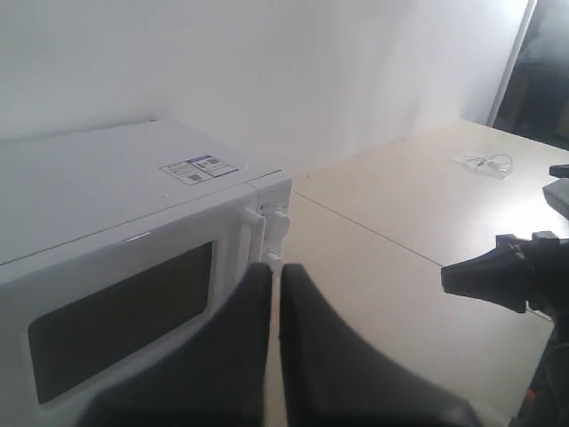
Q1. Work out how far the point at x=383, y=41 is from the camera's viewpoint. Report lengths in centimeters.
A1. 124.6 centimeters

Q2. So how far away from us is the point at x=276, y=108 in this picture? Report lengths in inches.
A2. 40.2 inches

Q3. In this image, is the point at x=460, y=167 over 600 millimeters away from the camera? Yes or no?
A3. yes

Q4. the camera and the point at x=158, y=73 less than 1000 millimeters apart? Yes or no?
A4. yes

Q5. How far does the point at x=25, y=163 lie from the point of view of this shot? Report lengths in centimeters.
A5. 56.2 centimeters

